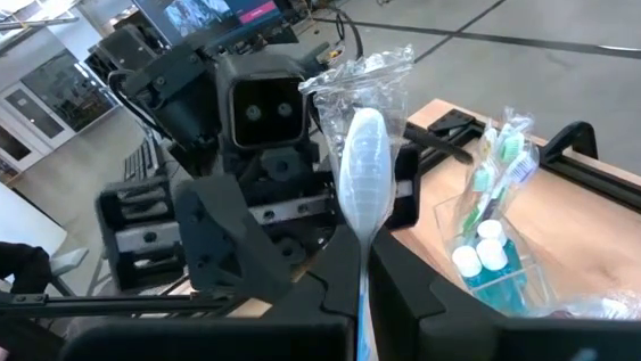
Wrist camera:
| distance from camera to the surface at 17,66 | 4.7 m. |
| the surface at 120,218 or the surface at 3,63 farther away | The surface at 3,63. |
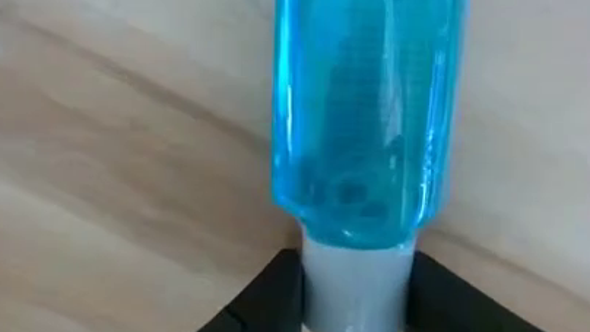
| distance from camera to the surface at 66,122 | 0.1 m. |
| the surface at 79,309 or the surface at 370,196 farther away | The surface at 79,309. |
